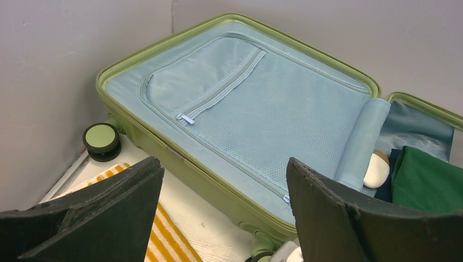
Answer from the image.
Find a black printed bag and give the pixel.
I can't spot any black printed bag.
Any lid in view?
yes
